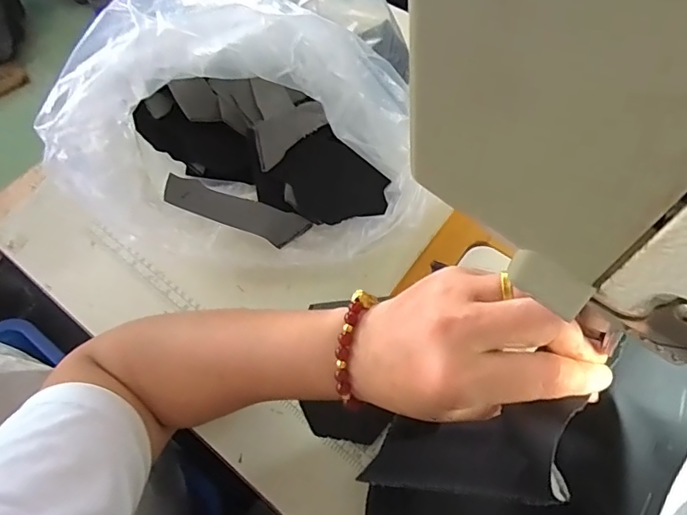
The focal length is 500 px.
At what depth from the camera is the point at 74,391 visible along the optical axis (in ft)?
1.04

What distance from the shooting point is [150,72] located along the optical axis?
0.42 metres

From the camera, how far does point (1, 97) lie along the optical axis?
683 millimetres

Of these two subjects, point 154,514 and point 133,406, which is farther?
point 154,514

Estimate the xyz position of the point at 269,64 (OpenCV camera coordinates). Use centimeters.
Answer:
(-5.7, -14.9, 38.6)

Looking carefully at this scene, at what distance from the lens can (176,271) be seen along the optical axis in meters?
0.48

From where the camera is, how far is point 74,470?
0.27 meters

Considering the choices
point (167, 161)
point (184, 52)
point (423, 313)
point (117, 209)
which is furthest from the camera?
point (167, 161)

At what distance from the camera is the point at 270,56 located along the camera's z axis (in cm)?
38.0

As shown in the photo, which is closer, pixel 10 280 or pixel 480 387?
pixel 480 387

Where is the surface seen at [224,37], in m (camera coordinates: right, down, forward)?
(-0.087, -0.162, 0.370)

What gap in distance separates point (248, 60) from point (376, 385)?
10.09 inches

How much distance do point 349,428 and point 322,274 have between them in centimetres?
14.1

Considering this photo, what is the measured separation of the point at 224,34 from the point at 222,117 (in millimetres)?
121

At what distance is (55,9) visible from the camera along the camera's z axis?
743 millimetres

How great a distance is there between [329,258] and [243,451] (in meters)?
0.18

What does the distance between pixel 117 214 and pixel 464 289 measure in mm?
341

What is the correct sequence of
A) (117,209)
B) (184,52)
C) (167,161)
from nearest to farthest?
(184,52) < (117,209) < (167,161)

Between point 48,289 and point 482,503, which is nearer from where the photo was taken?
point 482,503

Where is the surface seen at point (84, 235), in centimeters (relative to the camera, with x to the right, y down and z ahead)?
(-26.3, -2.3, 50.9)

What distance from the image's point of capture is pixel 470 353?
0.22 metres

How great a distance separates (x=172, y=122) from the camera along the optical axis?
484mm
